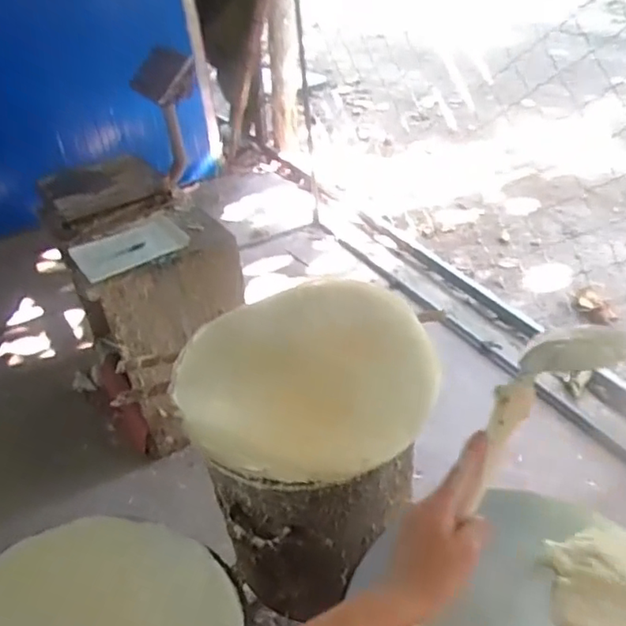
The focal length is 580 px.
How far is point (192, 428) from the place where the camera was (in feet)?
2.715

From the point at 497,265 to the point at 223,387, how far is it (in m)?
2.138

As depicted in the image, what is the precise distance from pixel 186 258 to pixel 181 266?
2.7cm

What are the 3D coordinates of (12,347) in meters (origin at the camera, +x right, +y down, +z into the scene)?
(-1.294, 0.148, 2.494)

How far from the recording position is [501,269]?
2701 millimetres

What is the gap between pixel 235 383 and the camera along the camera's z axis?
0.857 meters

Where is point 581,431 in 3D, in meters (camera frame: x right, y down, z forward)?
(0.838, 0.372, 1.810)

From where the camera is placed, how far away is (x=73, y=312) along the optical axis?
8.625 ft

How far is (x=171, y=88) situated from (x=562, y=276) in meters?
1.793

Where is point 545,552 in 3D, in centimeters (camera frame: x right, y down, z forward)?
(26.6, 27.4, 66.2)

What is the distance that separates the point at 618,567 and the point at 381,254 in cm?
225.9

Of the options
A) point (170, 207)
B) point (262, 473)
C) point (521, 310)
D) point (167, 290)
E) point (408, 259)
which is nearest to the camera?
point (262, 473)

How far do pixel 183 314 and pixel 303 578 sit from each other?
2.883 ft

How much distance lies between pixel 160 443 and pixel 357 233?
5.083 ft

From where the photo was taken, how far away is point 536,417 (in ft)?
6.059

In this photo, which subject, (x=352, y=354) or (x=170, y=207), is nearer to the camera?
(x=352, y=354)

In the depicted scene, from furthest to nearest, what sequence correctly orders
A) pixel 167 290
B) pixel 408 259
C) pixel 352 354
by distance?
pixel 408 259 → pixel 167 290 → pixel 352 354

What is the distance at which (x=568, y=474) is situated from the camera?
1700 mm

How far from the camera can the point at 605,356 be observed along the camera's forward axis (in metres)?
0.471

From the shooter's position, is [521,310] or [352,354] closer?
[352,354]

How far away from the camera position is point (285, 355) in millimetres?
880

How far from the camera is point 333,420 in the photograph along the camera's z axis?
801mm

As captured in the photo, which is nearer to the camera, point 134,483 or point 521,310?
point 134,483
